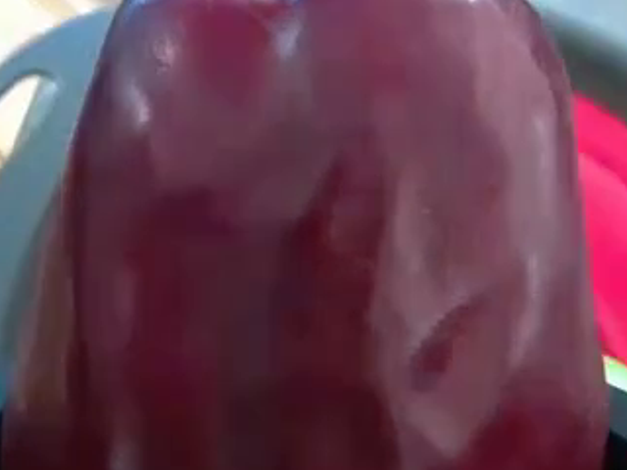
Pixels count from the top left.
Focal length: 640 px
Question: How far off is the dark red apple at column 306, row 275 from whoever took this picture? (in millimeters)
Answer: 61

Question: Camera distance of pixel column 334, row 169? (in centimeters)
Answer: 6.3

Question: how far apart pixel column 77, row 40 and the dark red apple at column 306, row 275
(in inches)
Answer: 4.2

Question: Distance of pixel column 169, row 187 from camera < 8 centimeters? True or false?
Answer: true

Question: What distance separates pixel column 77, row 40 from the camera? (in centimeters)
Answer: 14.1

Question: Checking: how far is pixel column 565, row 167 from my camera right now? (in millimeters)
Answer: 72

